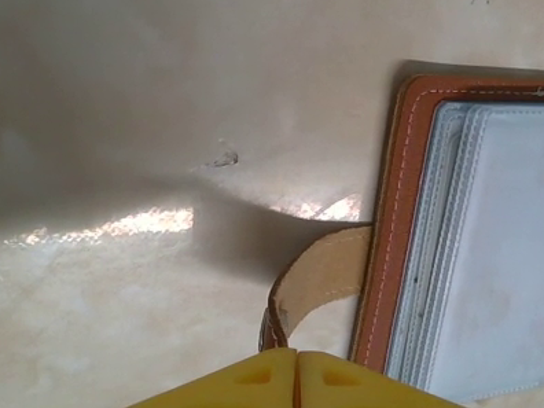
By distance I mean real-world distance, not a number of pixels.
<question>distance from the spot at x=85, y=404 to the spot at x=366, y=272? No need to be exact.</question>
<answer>3 inches</answer>
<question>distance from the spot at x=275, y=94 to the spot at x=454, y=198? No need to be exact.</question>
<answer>2 inches</answer>
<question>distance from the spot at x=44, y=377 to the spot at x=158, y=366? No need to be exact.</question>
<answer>1 inch</answer>
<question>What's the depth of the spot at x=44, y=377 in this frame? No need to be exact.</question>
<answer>5 inches</answer>
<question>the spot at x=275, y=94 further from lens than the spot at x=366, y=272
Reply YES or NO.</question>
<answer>NO</answer>
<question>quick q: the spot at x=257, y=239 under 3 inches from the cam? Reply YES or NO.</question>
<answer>NO</answer>
